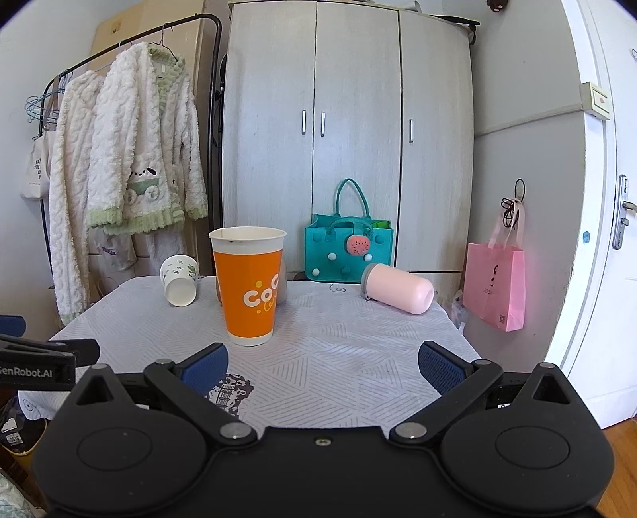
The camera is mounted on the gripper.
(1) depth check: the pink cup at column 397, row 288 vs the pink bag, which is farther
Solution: The pink bag, by depth.
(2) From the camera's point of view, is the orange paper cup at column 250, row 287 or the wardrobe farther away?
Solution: Looks like the wardrobe.
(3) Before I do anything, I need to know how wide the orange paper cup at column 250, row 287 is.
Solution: Maybe 2.8 inches.
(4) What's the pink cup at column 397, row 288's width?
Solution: Probably around 2.3 inches.
